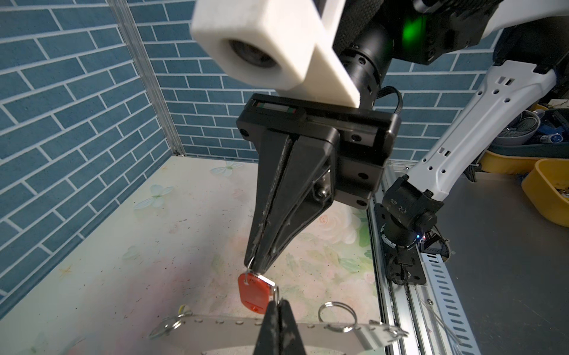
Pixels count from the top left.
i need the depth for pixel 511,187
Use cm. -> 56
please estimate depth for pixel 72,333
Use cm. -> 37
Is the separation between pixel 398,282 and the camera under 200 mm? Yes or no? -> no
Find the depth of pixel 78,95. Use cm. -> 50
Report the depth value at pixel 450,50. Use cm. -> 14
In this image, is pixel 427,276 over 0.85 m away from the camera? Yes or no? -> no
